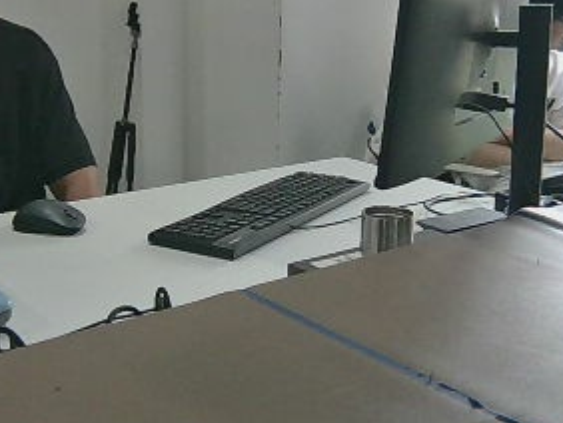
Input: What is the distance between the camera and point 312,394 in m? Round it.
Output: 0.64 m
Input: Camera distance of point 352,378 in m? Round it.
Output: 0.67 m
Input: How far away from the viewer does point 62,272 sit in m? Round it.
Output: 1.15 m
